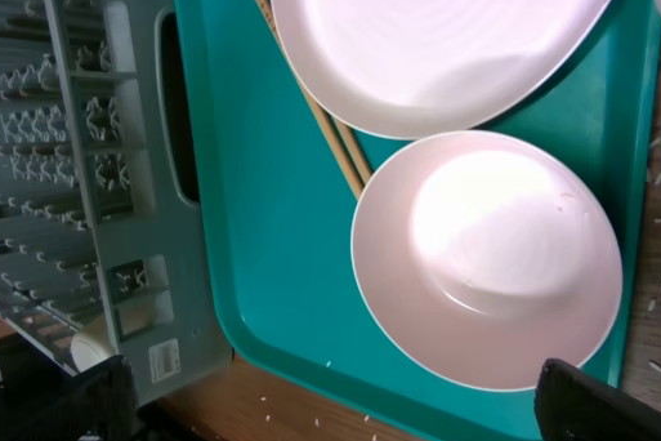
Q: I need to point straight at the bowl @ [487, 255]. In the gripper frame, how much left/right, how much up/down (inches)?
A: Shift 3.2 inches right and 1.4 inches down.
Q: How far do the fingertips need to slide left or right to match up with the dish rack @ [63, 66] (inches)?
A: Just about 7.1 inches left.
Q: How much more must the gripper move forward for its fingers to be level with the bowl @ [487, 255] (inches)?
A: Still 4.9 inches.
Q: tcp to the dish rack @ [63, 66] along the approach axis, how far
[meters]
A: About 0.219 meters, forward only.
